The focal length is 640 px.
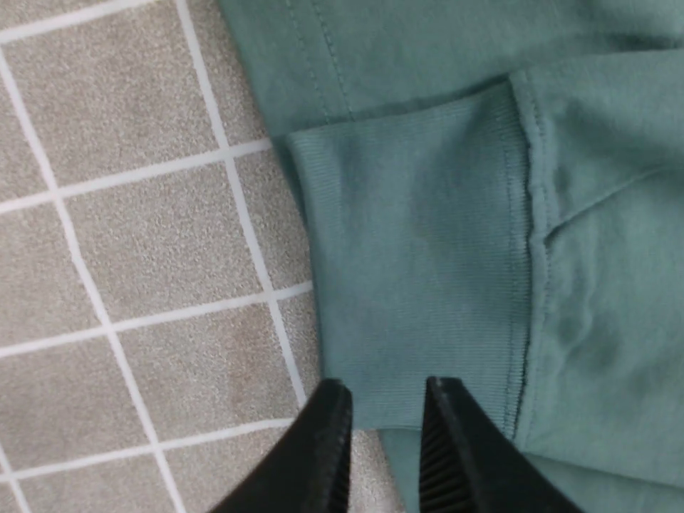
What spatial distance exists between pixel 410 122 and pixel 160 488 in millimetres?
131

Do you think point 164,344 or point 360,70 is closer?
point 360,70

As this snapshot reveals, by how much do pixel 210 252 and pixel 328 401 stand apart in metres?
0.08

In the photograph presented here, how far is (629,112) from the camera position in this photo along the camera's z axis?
15.1cm

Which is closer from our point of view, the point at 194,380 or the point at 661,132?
the point at 661,132

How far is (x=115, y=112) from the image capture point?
0.16 m

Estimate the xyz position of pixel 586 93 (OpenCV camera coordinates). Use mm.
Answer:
(58, -39, 151)

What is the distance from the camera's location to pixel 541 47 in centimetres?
15.1

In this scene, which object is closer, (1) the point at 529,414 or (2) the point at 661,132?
(2) the point at 661,132

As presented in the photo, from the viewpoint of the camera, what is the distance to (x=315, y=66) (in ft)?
0.51

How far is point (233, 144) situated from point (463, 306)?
0.07 m

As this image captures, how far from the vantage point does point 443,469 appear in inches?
3.64

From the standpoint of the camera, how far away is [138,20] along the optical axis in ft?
0.51

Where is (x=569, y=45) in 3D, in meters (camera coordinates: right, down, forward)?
(0.054, -0.050, 0.151)

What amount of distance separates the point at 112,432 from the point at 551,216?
0.14 m

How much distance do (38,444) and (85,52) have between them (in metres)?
0.11

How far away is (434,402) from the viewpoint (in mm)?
103

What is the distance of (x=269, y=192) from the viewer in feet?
0.54

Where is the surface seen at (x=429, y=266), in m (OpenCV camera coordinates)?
(0.023, 0.003, 0.168)

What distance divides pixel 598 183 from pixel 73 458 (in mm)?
167

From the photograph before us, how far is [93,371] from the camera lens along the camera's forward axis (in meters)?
0.19
